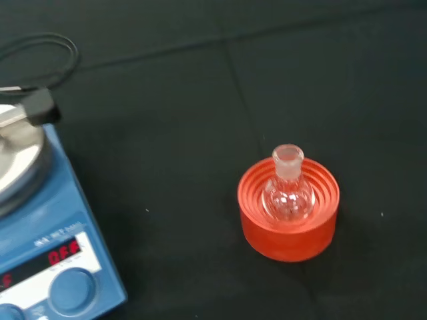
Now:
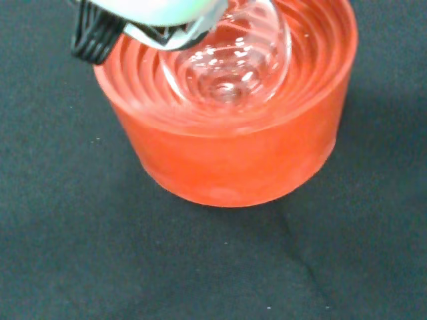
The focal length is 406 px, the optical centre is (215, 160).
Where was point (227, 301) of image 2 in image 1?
[277, 298]
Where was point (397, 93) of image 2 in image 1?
[364, 219]
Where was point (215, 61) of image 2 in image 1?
[282, 200]
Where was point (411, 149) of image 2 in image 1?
[365, 246]
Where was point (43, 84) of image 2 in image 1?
[200, 192]
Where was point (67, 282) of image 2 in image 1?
[212, 282]
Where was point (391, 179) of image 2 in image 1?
[354, 258]
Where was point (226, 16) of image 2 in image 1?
[287, 185]
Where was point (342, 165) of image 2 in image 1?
[333, 249]
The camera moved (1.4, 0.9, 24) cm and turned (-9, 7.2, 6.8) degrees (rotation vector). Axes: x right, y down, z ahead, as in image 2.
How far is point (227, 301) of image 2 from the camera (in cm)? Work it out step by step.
In image 1: (277, 298)
Lens distortion: small
Without the rotation = (277, 298) rotated by (9, -7.2, -6.8) degrees = (236, 224)
Disparity in y = 224 - 301 = -77 px
Pixels from centre = 224 - 160 = 64 px
Depth = (focal length * move down - pixels from centre * move ahead) / disparity = (406 * 0.9 - 64 * 24) / (-77) = (365.4 - 1536) / (-77) = -1170.6 / (-77) = 15.2 cm
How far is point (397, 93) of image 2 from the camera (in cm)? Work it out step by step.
In image 1: (364, 219)
Lens distortion: small
Without the rotation = (364, 219) rotated by (9, -7.2, -6.8) degrees = (309, 140)
Disparity in x = 309 - 397 = -88 px
Pixels from centre = 309 - 215 = 94 px
Depth = (focal length * move right - pixels from centre * move ahead) / disparity = (406 * 1.4 - 94 * 24) / (-88) = (568.4 - 2256) / (-88) = -1687.6 / (-88) = 19.2 cm
